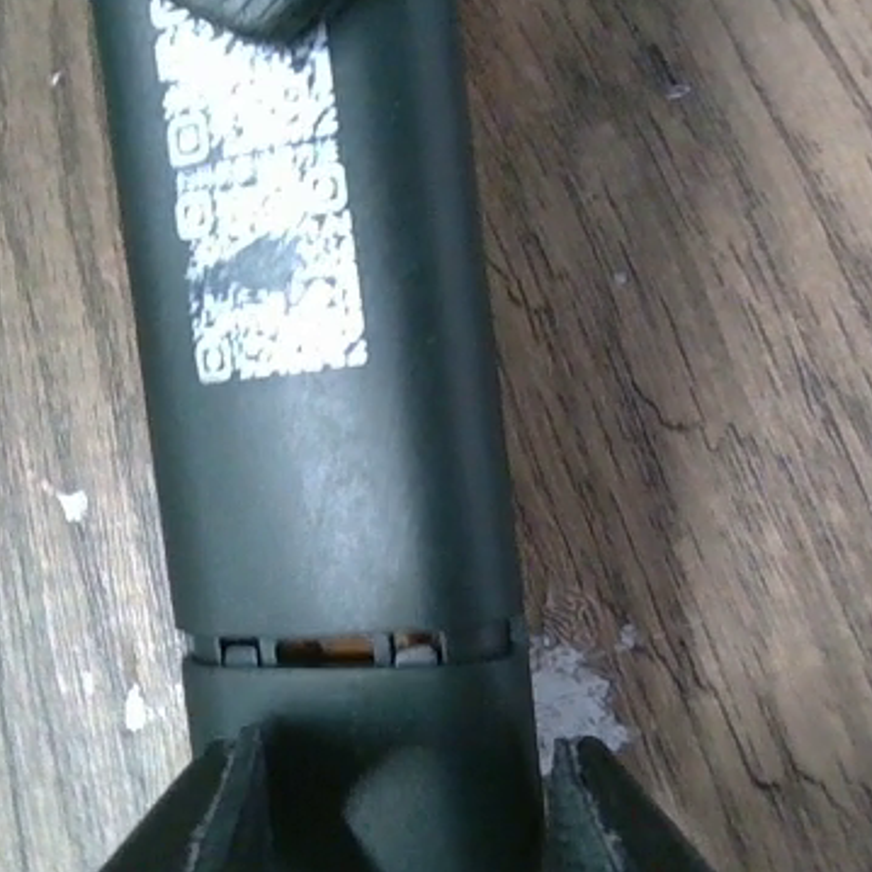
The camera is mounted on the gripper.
- wrist-cam vertical offset from the tool axis to the white label at column 261, row 217: Up by 5.3 cm.
- end effector advance needed to reach the white label at column 261, row 217: 2.2 cm.
- the white label at column 261, row 217 side relative to gripper (left/right): Left.
